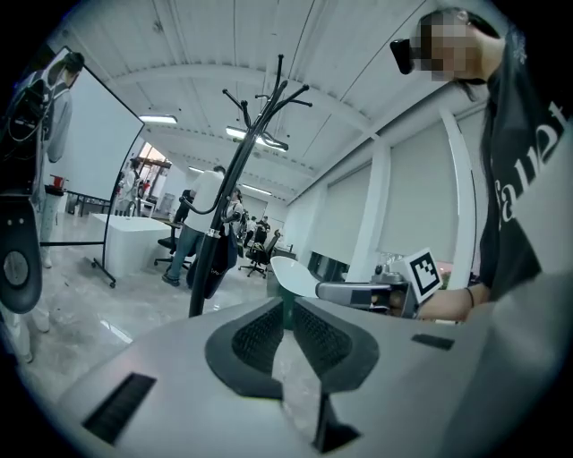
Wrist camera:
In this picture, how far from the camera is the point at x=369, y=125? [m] 1.43 meters
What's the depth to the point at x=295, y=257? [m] 3.33 meters
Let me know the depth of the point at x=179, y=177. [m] 4.47 meters
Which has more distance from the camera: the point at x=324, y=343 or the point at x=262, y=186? the point at x=262, y=186
